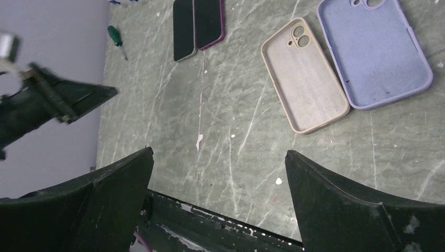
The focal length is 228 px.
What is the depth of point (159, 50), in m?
0.553
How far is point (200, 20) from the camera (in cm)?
44.7
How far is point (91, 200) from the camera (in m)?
0.083
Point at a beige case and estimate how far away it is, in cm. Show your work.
Position in the image: (305, 76)
Edge pixels: (275, 88), (328, 62)
Apparent span = sqrt((328 - 275)^2 + (88 - 62)^2) = 59 px
True span ≈ 7.7 cm
Depth = focal length * true span / apparent span = 228 * 7.7 / 59 = 29.8 cm
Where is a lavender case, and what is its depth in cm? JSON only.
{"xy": [375, 51], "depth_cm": 25.0}
